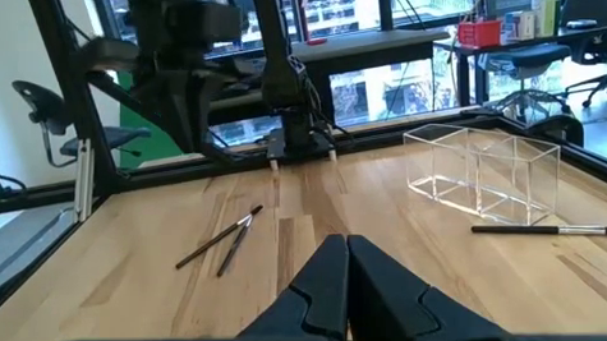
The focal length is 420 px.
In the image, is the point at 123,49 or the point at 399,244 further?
the point at 399,244

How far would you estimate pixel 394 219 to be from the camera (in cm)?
50.0

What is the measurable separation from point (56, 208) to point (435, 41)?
0.987 metres

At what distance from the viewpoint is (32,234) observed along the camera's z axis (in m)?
0.650

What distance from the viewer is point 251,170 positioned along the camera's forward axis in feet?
2.496

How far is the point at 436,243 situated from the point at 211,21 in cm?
31.3

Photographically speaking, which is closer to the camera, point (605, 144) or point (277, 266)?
point (277, 266)

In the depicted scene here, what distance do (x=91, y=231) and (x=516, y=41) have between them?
228.0 cm

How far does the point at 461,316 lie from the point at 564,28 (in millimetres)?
2722

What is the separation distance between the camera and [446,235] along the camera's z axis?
1.464 feet

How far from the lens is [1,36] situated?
8.937 ft

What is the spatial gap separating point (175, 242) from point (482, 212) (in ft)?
1.257

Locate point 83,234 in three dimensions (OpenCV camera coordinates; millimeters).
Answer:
(-324, 94, 613)

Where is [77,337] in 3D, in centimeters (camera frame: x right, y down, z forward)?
(-21.2, 15.7, 38.7)

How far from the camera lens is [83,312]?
0.423 meters

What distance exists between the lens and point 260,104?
104.1 centimetres

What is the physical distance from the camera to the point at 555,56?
305.6cm

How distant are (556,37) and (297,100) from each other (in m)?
2.054

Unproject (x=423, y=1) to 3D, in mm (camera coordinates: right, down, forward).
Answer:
(1009, -1414, 3473)

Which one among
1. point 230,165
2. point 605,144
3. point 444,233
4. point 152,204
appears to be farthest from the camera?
point 605,144

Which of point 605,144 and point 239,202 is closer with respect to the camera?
point 239,202

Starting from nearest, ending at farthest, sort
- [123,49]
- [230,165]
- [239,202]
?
[123,49] → [239,202] → [230,165]

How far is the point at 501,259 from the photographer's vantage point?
0.389 meters
